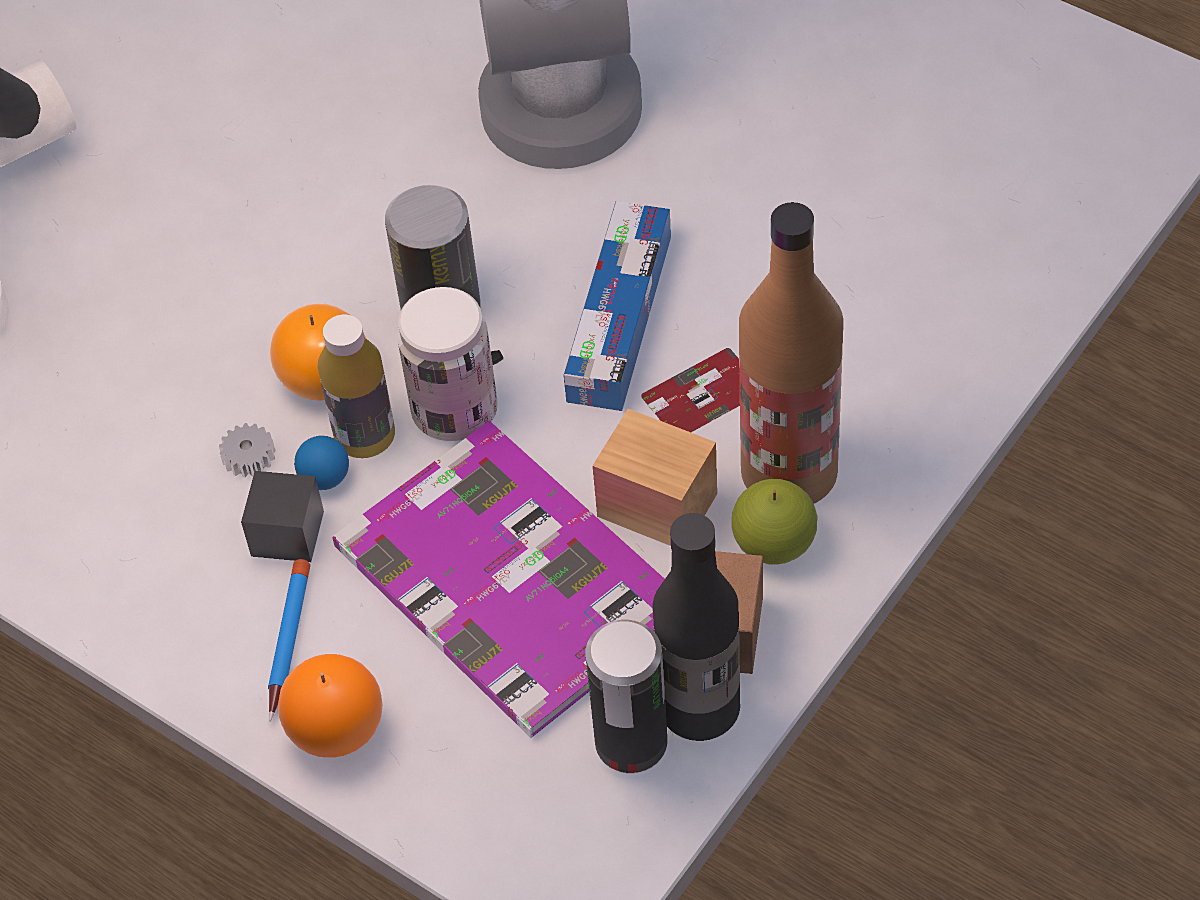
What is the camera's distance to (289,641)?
77.74 inches

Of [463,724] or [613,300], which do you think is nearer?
[463,724]

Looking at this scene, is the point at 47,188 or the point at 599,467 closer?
the point at 599,467

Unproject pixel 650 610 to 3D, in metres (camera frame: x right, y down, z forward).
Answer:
(0.038, 0.121, 1.972)

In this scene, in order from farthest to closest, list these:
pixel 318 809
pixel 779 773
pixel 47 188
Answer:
1. pixel 779 773
2. pixel 47 188
3. pixel 318 809

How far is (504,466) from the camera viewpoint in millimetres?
2056

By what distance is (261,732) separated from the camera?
1.944 metres

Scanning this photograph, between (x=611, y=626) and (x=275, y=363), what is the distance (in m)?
0.418

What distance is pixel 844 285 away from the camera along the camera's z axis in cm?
216.2

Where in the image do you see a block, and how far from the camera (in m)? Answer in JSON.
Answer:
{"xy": [653, 475], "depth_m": 1.976}

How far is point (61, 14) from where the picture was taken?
7.848ft

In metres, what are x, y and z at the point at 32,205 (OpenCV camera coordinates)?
(-0.488, -0.210, 2.259)

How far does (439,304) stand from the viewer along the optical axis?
79.49 inches

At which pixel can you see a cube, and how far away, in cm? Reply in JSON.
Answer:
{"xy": [282, 516], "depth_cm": 199.8}

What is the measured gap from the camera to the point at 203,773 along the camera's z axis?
294.8 centimetres

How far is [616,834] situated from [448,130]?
2.297ft

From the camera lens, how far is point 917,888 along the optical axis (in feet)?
9.254

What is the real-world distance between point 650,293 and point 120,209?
0.472m

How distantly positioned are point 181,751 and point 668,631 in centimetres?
128.3
